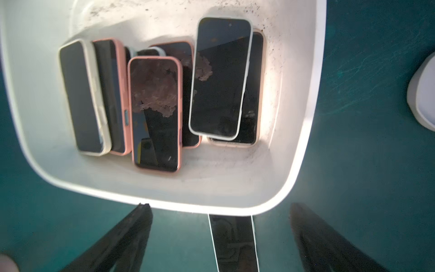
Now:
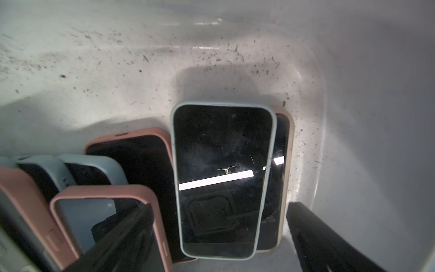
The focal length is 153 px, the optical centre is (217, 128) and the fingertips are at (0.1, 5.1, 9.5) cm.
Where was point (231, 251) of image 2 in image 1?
[221, 130]
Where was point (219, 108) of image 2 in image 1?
[222, 20]
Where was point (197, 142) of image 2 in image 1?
[209, 39]
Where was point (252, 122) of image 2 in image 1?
[240, 29]
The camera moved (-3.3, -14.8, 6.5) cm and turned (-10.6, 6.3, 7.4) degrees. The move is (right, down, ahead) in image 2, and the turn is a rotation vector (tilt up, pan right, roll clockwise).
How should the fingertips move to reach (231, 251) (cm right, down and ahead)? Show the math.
In image 1: (221, 130)
Lens distortion: small
With the camera's turn undone = (221, 130) rotated by (10.6, -6.3, -7.4) degrees = (202, 102)
Disparity in y = 102 − 251 = -149 px
Pixels from centre = 102 − 128 = -26 px
Depth = (focal length × move down − pixels from centre × move ahead) ÷ disparity = (153 × (-14.8) − (-26) × 6.5) ÷ (-149) = (-2264.4 − (-169)) ÷ (-149) = -2095.4 ÷ (-149) = 14.1 cm
Right of the camera ≈ 1.3 cm
Down from the camera ≈ 10.6 cm
From the fingertips = (right, down, depth) − fingertips = (1.3, 10.6, 14.1) − (0.1, 5.1, 9.5) = (1.2, 5.5, 4.6) cm
Between the fingers? no
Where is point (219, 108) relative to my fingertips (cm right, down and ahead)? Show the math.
In image 1: (222, 20)
Lens distortion: small, but non-square pixels can throw off triangulation
Depth by eye ≈ 10.0 cm
Right of the camera = (x − centre x) × depth ÷ focal length = (219 − 217) × 10.0 ÷ 153 = 0.1 cm
Down from the camera = (y − centre y) × depth ÷ focal length = (108 − 128) × 10.0 ÷ 153 = -1.3 cm
From the fingertips = (right, down, depth) − fingertips = (0.1, -1.3, 10.0) − (0.1, 5.1, 9.5) = (0.0, -6.4, 0.5) cm
Between the fingers? no
